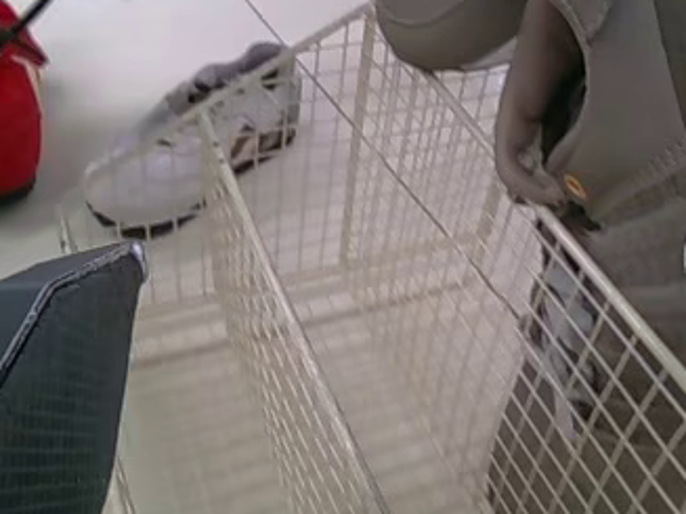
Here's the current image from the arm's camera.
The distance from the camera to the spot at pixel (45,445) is 7.3 cm.
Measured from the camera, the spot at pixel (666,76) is 17.1 cm away.
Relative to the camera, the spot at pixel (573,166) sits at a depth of 20.2 cm.
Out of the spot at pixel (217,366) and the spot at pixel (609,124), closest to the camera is the spot at pixel (609,124).
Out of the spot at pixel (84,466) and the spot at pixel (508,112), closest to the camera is the spot at pixel (84,466).
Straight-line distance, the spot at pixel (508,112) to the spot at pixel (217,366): 23.4 cm.
